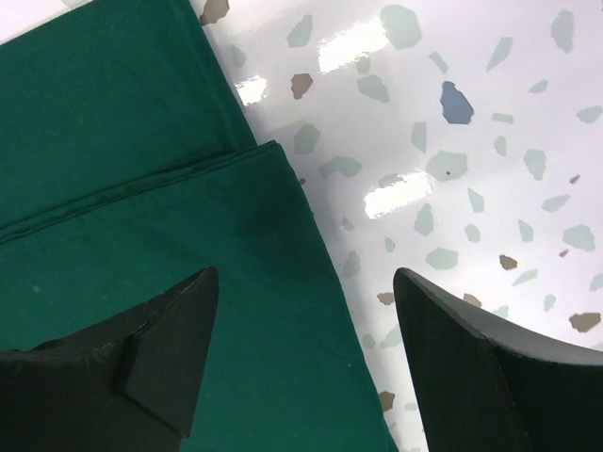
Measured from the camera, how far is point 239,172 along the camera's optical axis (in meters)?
0.170

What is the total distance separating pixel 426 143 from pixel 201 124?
10.2 cm

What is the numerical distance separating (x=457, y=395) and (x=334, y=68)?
0.131 metres

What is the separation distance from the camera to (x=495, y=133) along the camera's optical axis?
172 millimetres

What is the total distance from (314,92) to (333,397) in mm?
175

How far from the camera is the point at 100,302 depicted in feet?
0.628

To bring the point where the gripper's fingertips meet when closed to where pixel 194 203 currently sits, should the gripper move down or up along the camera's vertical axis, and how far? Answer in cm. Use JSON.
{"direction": "up", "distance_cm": 3.1}

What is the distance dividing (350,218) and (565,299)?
0.139m

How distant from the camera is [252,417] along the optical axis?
0.750 ft

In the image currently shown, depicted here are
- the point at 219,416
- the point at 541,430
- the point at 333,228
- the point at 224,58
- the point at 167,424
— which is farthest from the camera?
the point at 219,416

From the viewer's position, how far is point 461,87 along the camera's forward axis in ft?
0.534

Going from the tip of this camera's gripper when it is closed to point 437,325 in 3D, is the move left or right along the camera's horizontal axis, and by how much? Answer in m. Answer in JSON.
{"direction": "right", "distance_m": 0.036}

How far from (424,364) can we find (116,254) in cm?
15.0

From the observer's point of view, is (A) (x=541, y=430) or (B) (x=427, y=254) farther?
(B) (x=427, y=254)

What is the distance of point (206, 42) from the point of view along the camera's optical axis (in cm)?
14.8

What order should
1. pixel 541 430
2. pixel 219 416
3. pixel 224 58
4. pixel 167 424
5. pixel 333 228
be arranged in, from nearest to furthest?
pixel 541 430 → pixel 167 424 → pixel 224 58 → pixel 333 228 → pixel 219 416

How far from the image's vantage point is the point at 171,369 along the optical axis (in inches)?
3.87

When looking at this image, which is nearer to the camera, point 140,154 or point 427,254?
point 140,154

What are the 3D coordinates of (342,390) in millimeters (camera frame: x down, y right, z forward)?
(96, 20, 225)

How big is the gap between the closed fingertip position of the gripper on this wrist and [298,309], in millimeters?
57

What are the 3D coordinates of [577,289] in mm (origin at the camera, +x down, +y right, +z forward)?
(33, 154, 210)

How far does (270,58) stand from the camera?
154 mm

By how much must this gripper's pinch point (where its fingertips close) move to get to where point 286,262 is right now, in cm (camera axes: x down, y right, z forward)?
(-0.2, -1.0, 4.0)

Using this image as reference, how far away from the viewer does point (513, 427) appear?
0.216ft

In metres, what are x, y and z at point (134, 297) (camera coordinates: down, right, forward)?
(0.034, -0.091, 0.191)

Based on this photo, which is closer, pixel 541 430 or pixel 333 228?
pixel 541 430

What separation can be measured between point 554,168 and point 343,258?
113mm
